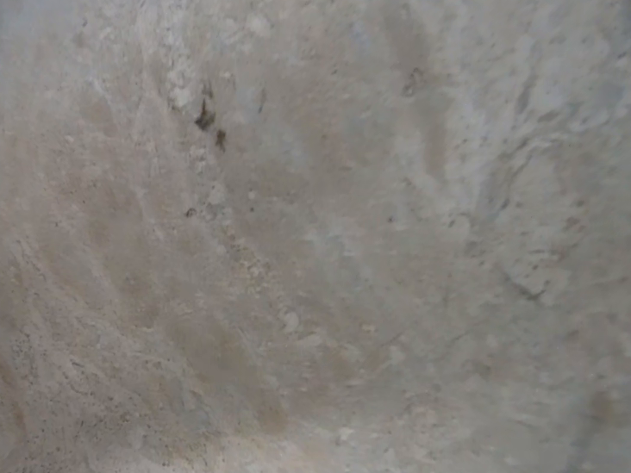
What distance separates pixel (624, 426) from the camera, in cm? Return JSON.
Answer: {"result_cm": 12.1}
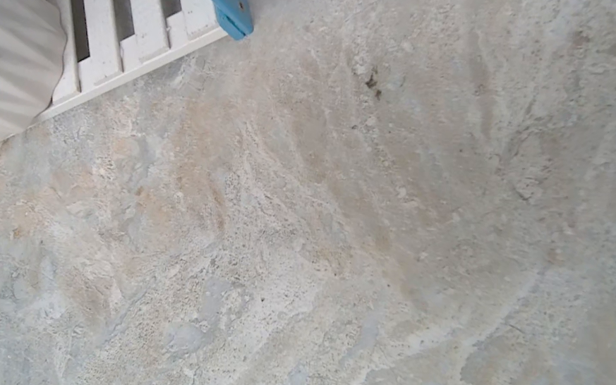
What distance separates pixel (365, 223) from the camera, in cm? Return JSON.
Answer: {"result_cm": 22.0}
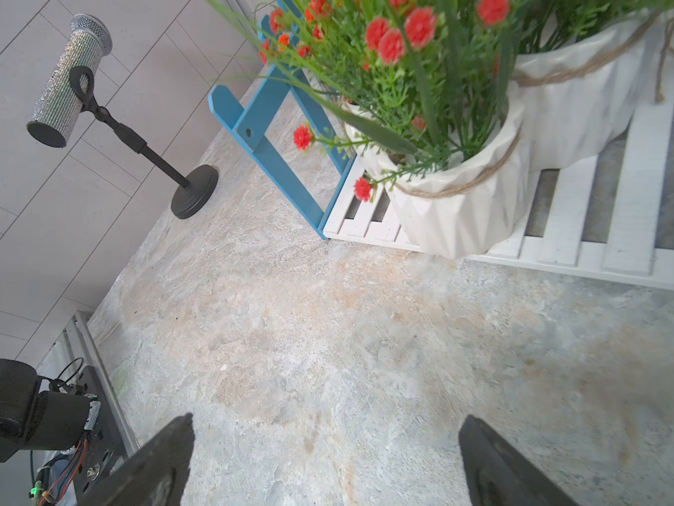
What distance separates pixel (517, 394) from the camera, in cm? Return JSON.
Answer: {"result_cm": 18.0}
